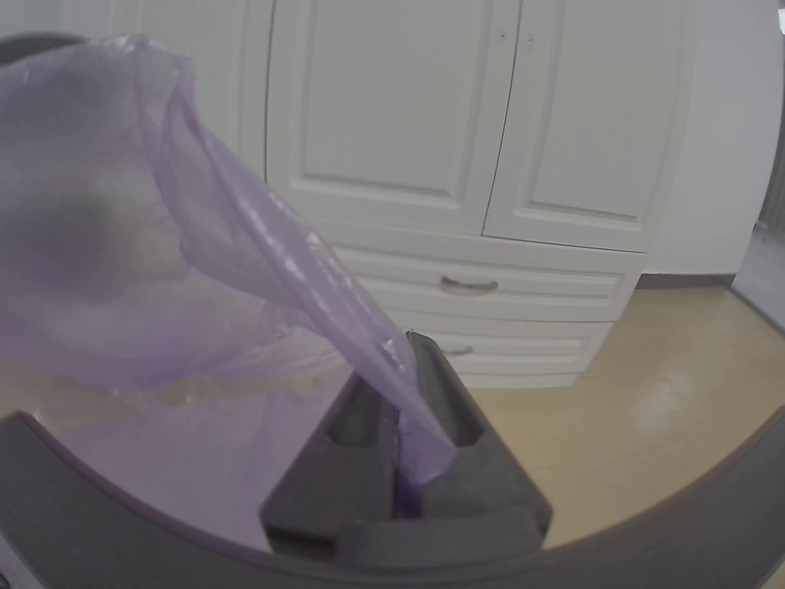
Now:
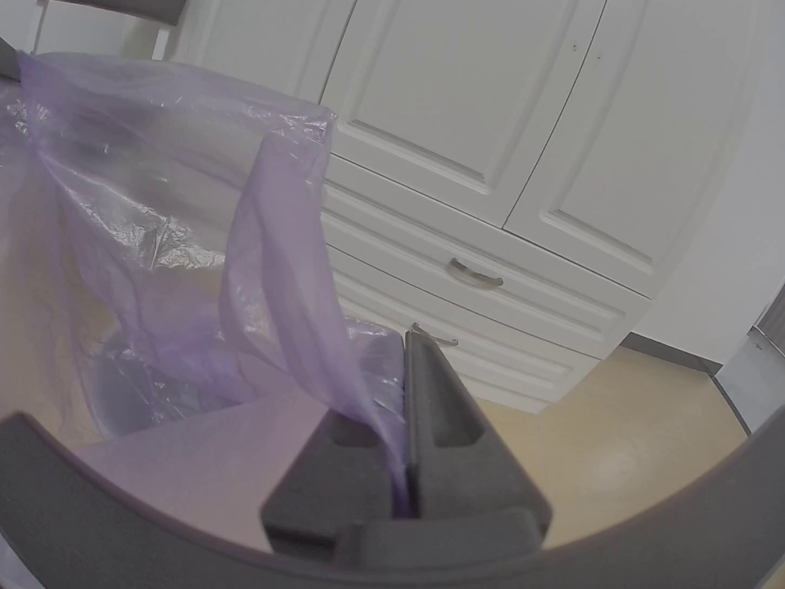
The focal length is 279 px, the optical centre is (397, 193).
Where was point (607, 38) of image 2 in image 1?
[535, 16]
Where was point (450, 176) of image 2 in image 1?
[415, 201]
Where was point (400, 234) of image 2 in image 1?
[384, 269]
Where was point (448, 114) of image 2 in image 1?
[395, 142]
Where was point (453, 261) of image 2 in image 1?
[444, 279]
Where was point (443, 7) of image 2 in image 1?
[359, 35]
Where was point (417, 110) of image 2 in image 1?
[363, 147]
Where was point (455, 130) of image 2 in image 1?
[407, 156]
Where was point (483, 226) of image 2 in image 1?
[462, 239]
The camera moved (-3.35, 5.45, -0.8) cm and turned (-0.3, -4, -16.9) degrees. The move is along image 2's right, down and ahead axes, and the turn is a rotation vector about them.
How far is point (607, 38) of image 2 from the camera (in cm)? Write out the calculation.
In image 1: (535, 16)
Lens distortion: too large to triangulate
Depth by eye ≈ 36.4 cm
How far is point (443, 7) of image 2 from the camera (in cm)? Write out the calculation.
In image 1: (359, 35)
Lens distortion: too large to triangulate
Depth by eye ≈ 41.1 cm
